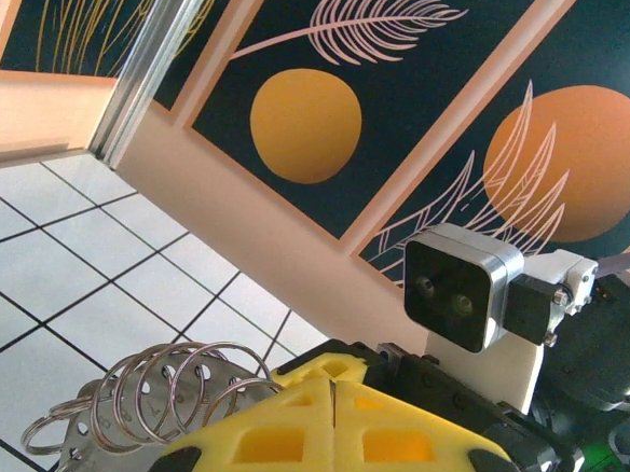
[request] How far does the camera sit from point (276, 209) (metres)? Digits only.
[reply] 0.726
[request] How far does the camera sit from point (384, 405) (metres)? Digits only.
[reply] 0.077
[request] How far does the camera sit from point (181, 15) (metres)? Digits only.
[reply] 0.641
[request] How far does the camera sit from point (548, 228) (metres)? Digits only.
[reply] 0.650
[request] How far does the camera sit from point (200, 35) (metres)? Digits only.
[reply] 0.663
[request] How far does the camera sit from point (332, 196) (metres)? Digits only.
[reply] 0.701
